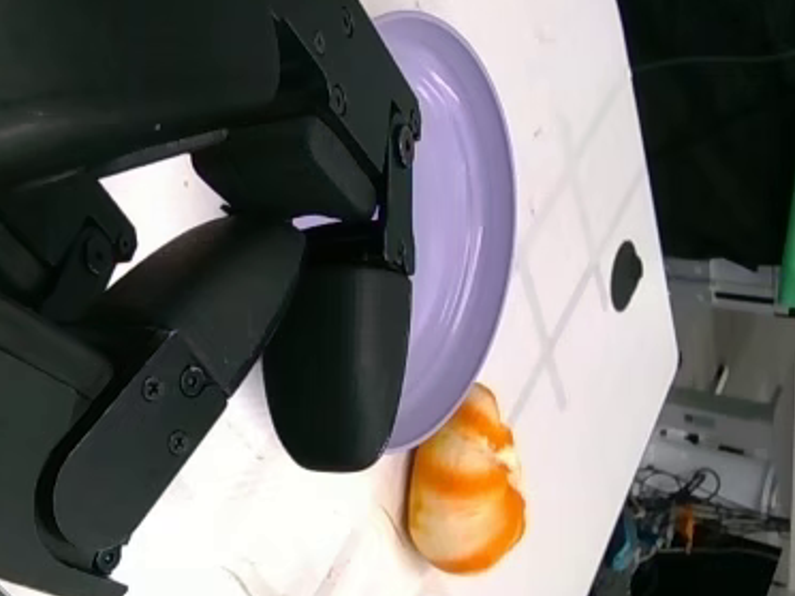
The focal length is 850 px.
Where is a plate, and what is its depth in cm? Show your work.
Position in the image: (464, 159)
Endpoints: (442, 23), (454, 411)
Apparent size = sqrt((454 - 442)^2 + (411 - 23)^2) = 388 px
Physical size: about 20.1 cm
Depth = focal length * physical size / apparent size = 850 * 20.1 / 388 = 44.0 cm
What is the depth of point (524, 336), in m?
0.574
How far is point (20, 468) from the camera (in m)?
0.092
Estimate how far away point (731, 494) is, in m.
2.574
